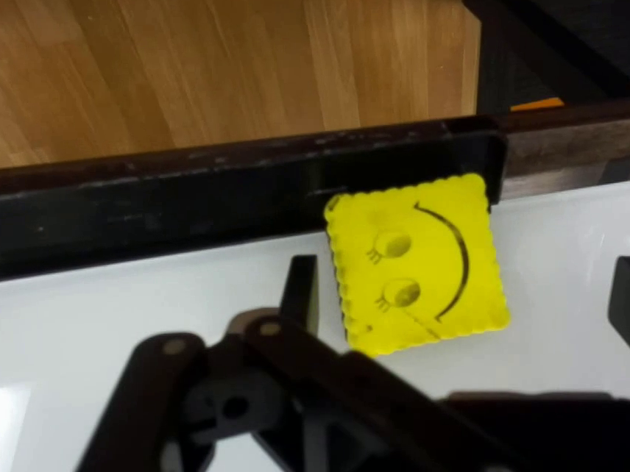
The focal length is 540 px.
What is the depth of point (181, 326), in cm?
18.2
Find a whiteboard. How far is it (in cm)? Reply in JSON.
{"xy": [115, 332], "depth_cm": 17.9}
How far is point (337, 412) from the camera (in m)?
0.088
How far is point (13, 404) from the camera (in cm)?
17.1
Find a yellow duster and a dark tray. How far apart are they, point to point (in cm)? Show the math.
Yellow duster: pixel (418, 265), depth ~ 16.8 cm
Dark tray: pixel (115, 228), depth ~ 17.5 cm
Gap in the image plane ~ 9.8 cm
Depth gap = 17.5 - 16.8 = 0.7 cm
Distance = sqrt(gap in the image plane**2 + depth gap**2) = sqrt(9.8**2 + 0.7**2) = 9.8 cm
